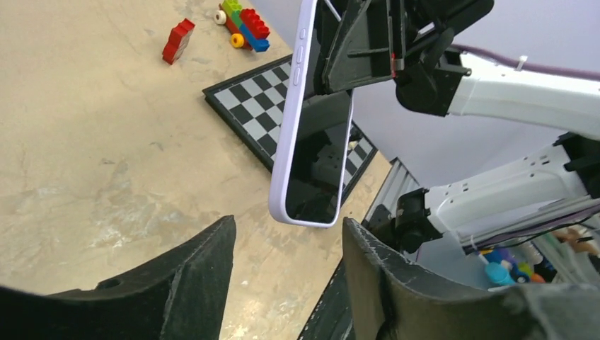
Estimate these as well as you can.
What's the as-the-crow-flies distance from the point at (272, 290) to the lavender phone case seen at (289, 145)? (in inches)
12.6in
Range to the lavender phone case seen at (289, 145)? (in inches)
6.9in
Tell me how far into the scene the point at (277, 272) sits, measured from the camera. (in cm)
45.3cm
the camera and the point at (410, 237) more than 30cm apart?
yes
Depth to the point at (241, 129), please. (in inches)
20.4in
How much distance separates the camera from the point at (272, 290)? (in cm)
43.5cm
